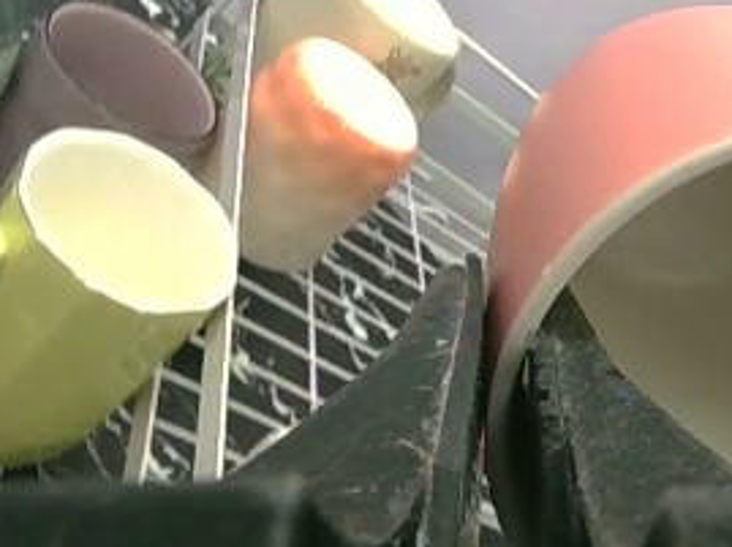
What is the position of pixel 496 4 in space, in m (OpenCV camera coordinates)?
(0.093, -0.192, 0.745)

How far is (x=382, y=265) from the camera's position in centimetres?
70.0

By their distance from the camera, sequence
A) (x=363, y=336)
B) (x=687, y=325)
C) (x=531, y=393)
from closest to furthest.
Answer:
(x=531, y=393) → (x=687, y=325) → (x=363, y=336)

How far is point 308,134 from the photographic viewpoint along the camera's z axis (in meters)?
0.494

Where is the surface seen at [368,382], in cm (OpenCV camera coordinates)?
(0.1, 1.1, 10.8)

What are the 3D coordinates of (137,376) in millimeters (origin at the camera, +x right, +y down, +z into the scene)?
(-77, 35, 385)

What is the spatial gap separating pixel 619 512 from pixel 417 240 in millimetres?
673

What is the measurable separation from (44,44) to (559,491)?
0.429 metres

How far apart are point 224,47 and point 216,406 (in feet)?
0.968

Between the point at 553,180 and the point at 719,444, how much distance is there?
65 millimetres

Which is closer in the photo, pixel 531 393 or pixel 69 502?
pixel 69 502

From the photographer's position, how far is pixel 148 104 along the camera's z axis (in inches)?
21.06

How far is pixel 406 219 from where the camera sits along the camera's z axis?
76.0 cm

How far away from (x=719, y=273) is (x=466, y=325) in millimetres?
77

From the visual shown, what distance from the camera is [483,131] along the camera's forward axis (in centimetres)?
75.7

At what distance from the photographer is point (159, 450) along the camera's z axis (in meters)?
0.477

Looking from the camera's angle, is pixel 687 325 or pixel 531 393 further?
pixel 687 325

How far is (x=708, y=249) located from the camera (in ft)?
0.592

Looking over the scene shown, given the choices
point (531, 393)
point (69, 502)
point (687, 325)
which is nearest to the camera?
point (69, 502)

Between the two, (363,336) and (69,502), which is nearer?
(69,502)

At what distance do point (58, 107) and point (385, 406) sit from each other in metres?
0.399

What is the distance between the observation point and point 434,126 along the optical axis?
768 mm

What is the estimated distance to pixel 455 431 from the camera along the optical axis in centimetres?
9.5
